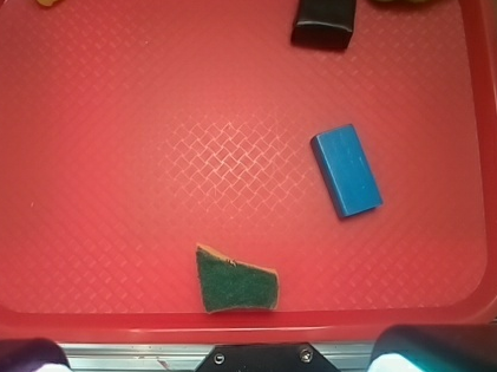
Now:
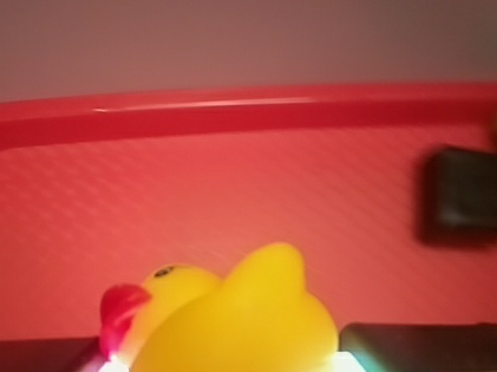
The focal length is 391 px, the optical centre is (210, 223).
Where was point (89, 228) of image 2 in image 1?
[82, 31]
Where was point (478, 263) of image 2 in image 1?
[332, 59]
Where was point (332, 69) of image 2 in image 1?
out of view
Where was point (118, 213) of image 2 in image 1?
[100, 22]
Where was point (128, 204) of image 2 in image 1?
[106, 17]
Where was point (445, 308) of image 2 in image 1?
[303, 85]
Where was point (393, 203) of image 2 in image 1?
[278, 19]
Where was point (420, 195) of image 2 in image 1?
[298, 14]
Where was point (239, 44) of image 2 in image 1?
out of view
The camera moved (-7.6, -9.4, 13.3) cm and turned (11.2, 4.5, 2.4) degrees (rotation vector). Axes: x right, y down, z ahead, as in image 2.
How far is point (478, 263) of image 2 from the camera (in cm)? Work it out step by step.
In image 1: (332, 59)
Lens distortion: too large to triangulate
Estimated depth: about 20.1 cm
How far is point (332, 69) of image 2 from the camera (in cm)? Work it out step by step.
In image 1: out of view, so can't triangulate
Estimated depth: about 20.6 cm
